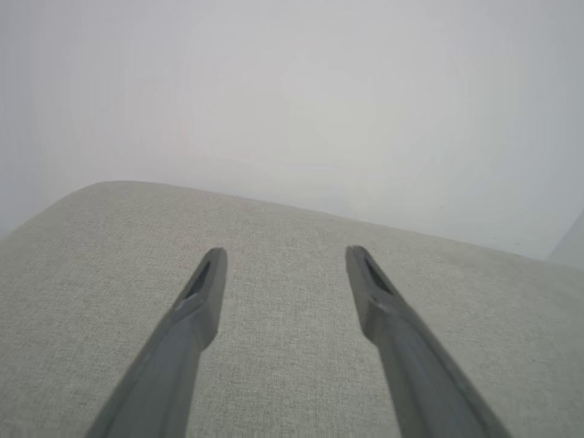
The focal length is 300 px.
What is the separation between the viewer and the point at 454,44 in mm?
517

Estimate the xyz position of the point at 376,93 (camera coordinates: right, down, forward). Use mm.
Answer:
(162, -239, 563)

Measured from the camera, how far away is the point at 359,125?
0.596 m

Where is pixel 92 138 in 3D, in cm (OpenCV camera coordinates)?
(-41.8, -16.9, 61.0)

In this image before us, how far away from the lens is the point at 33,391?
18.3 centimetres

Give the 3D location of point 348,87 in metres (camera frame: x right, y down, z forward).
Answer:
(0.106, -0.249, 0.556)

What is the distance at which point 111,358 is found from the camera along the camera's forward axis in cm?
21.2

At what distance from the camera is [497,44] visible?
518mm

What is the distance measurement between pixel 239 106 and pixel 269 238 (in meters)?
0.323

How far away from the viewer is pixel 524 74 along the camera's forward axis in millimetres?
544

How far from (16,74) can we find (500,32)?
91.0 centimetres

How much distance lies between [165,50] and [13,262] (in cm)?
42.8

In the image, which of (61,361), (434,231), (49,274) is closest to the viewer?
(61,361)

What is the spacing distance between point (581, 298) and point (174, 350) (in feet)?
1.886

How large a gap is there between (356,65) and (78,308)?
0.545m

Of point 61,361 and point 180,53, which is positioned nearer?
point 61,361

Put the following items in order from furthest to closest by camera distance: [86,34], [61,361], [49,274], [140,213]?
[86,34]
[140,213]
[49,274]
[61,361]

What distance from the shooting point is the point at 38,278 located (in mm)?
264

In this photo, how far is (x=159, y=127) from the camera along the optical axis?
599 millimetres

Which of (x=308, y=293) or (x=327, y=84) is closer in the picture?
(x=308, y=293)

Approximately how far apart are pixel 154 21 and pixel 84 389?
21.80 inches

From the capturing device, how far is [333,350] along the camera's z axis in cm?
25.4

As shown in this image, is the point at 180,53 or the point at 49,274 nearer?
the point at 49,274
